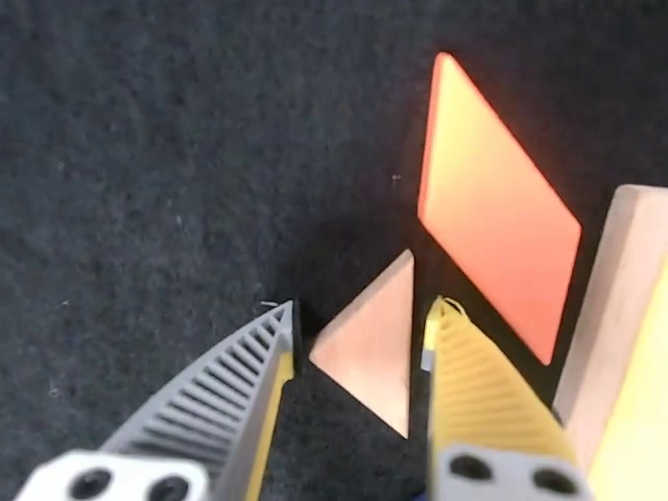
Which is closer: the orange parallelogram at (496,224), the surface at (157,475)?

surface at (157,475)

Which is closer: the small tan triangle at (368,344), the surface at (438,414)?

surface at (438,414)

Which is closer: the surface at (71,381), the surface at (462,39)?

surface at (462,39)

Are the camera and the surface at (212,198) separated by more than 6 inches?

no

